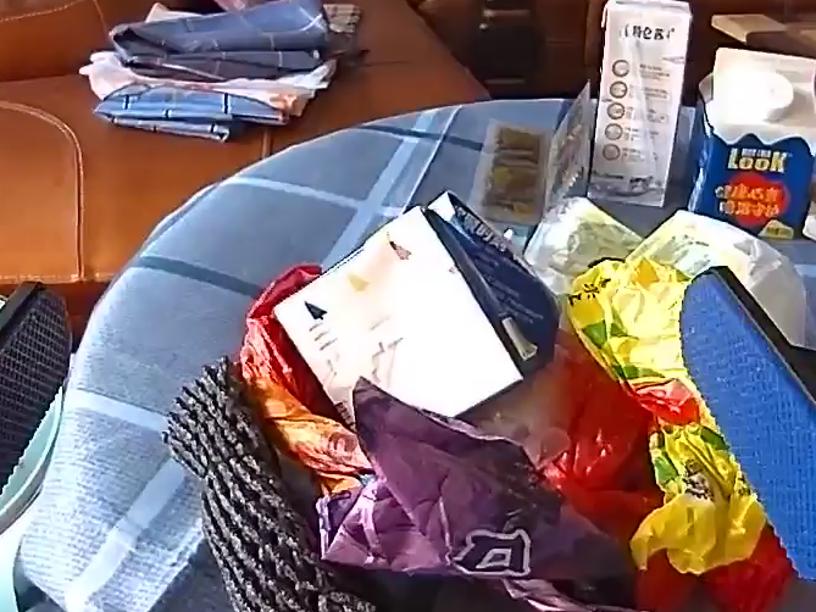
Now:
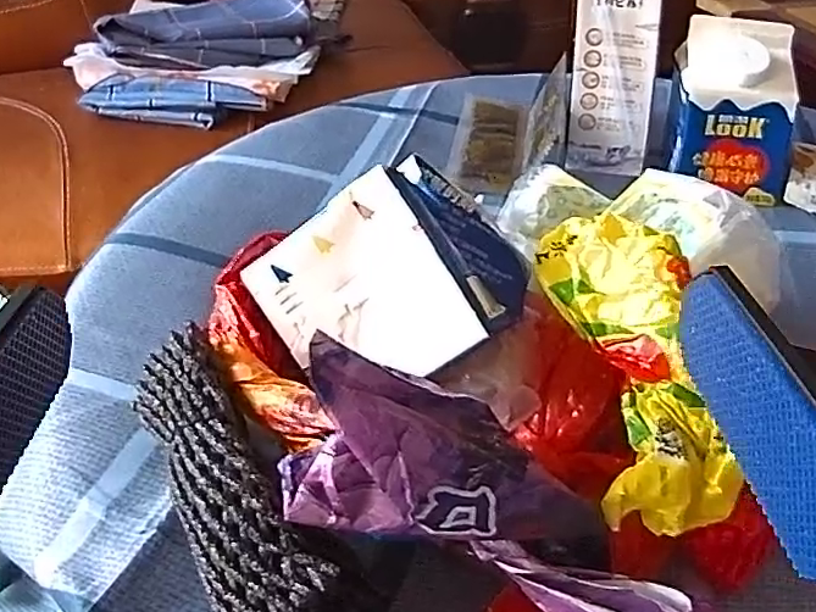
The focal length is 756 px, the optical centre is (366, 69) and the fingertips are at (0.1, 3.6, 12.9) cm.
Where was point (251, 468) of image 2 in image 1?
[287, 506]
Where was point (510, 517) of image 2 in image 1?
[544, 559]
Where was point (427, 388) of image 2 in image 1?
[464, 431]
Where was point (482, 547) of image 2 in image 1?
[514, 586]
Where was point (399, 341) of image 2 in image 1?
[431, 379]
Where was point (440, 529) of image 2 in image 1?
[476, 570]
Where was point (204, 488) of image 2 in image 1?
[239, 525]
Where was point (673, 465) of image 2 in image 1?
[700, 507]
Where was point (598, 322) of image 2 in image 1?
[630, 365]
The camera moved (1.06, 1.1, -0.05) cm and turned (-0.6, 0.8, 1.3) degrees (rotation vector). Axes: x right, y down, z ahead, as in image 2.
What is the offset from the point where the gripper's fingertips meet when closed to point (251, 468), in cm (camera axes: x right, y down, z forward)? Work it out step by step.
Match in image 1: (287, 506)
Lens distortion: too large to triangulate
Depth ~ 19.9 cm
Right of the camera ~ -3.4 cm
Down from the camera ~ 11.8 cm
From the fingertips = (right, down, depth) - fingertips = (-3.4, 11.8, 19.9) - (0.1, 3.6, 12.9) = (-3.5, 8.2, 7.0) cm
Is that point where the fingertips would close? no
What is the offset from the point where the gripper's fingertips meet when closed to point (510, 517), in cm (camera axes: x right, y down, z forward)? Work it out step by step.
Match in image 1: (544, 559)
Lens distortion: too large to triangulate
Depth ~ 16.8 cm
Right of the camera ~ 3.7 cm
Down from the camera ~ 11.6 cm
From the fingertips = (right, down, depth) - fingertips = (3.7, 11.6, 16.8) - (0.1, 3.6, 12.9) = (3.6, 8.0, 3.9) cm
Is that point where the fingertips would close? no
